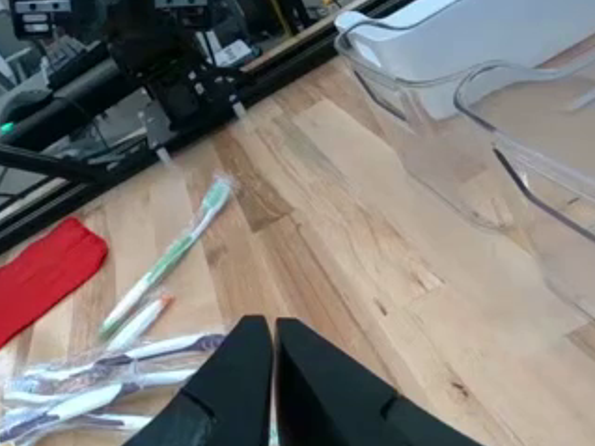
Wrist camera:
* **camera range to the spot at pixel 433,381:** 0.305 metres
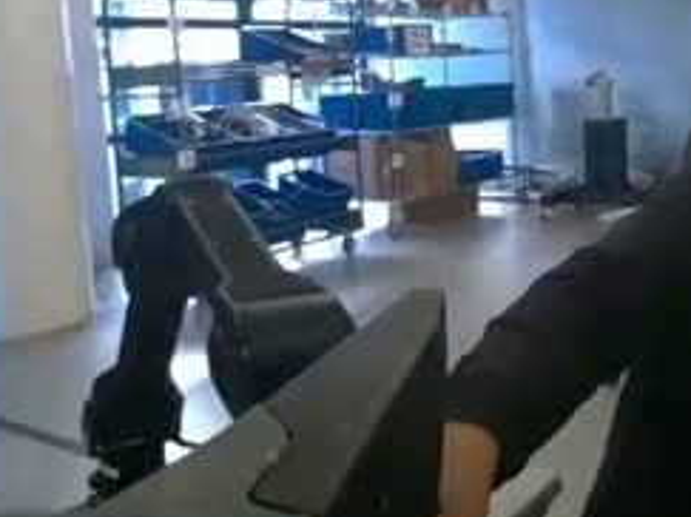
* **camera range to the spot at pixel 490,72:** 5.340 metres
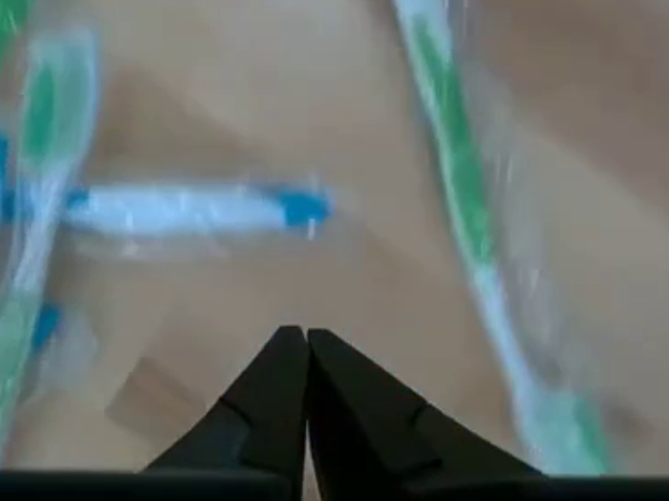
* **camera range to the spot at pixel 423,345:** 0.164 metres
